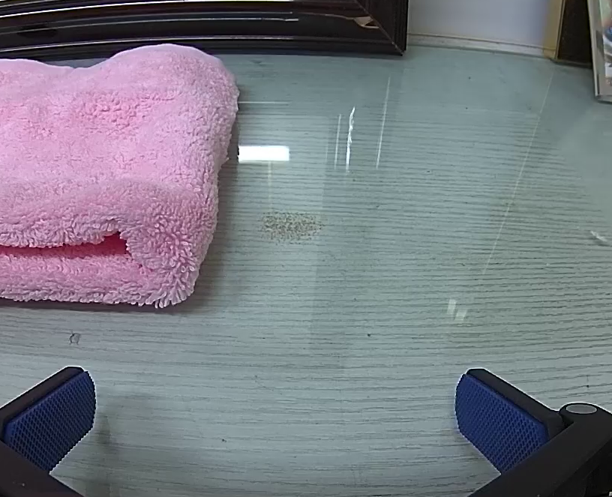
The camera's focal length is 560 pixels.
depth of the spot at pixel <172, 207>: 18 centimeters.
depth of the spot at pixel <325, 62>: 36 centimeters.
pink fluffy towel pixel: <50, 178>
